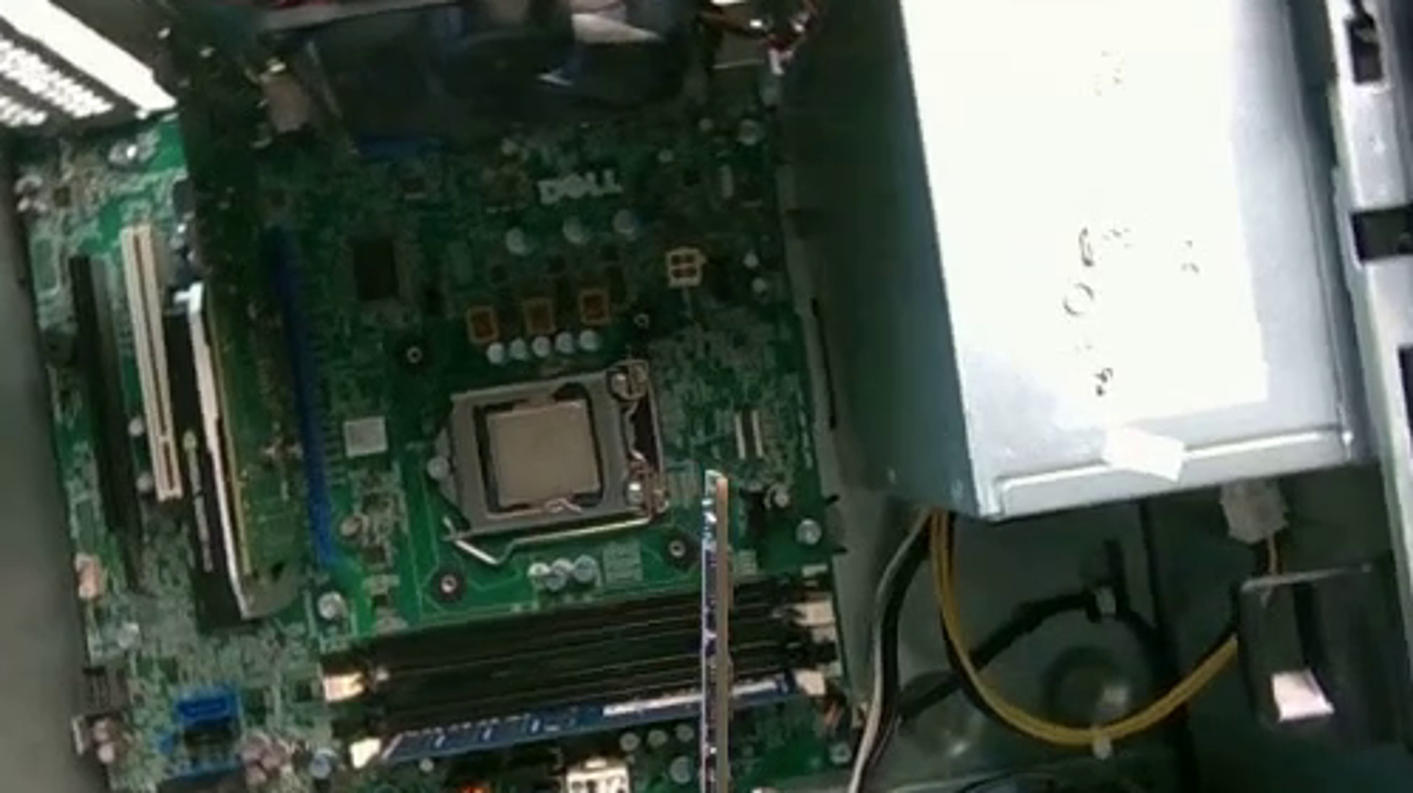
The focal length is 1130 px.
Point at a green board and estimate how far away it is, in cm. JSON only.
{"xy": [550, 256], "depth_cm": 36.6}
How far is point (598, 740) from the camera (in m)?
0.36
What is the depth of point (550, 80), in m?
0.30
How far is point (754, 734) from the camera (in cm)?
36.5
